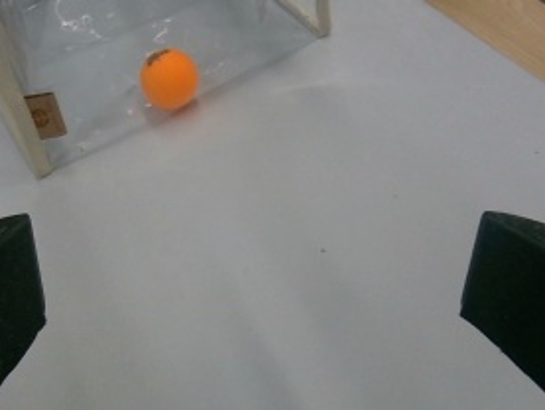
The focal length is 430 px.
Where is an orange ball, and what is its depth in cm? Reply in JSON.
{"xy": [168, 73], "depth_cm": 28.5}
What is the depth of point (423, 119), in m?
0.29
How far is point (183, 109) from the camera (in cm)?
31.4
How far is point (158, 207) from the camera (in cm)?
27.4
